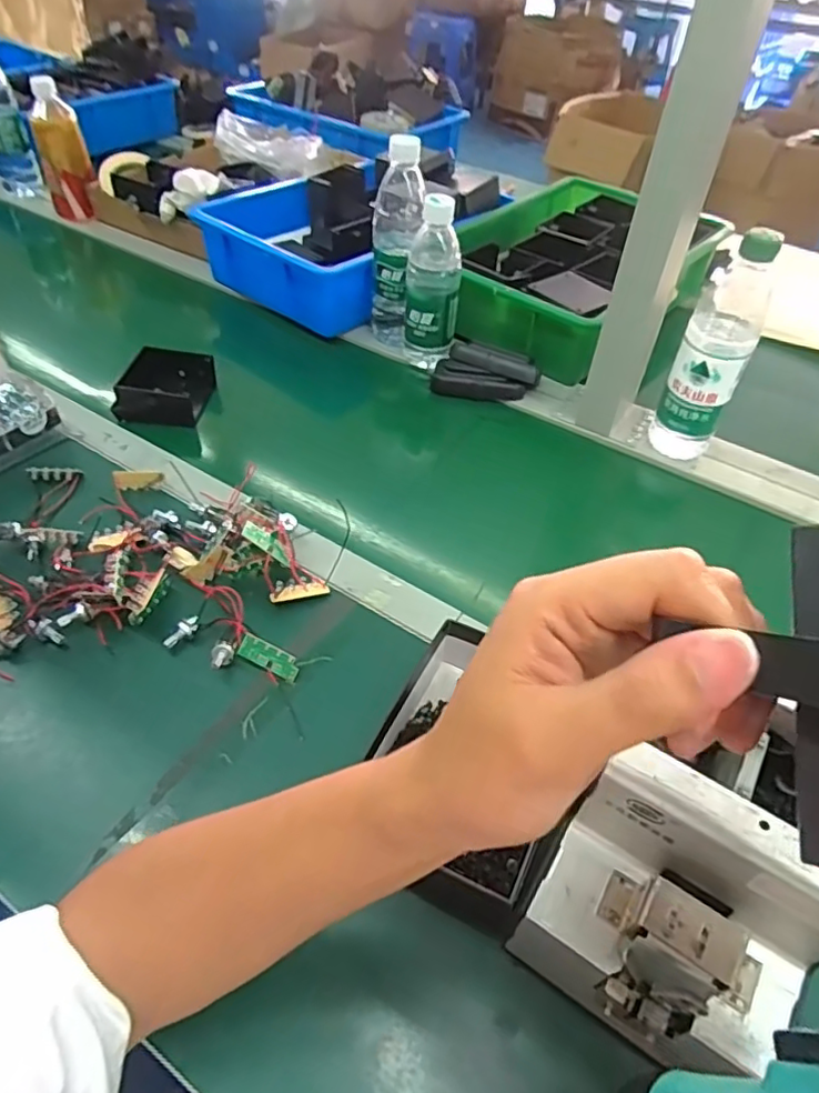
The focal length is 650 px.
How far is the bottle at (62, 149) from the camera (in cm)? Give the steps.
Opposite edges: (41, 75), (81, 222)
Actual size: about 23.2 cm
Size in the image = sqrt((81 - 41)^2 + (222 - 75)^2) = 152 px
Depth = focal length * actual size / size in the image = 650 * 23.2 / 152 = 99.2 cm
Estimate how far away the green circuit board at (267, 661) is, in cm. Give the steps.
Opposite edges: (239, 642), (298, 675)
Actual size: about 5.1 cm
Size in the image = sqrt((298 - 239)^2 + (675 - 642)^2) = 68 px
Depth = focal length * actual size / size in the image = 650 * 5.1 / 68 = 48.7 cm
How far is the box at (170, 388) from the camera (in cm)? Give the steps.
Opposite edges: (114, 387), (216, 387)
Actual size: about 11.3 cm
Size in the image = 216 - 114 = 102 px
Depth = focal length * actual size / size in the image = 650 * 11.3 / 102 = 72.0 cm
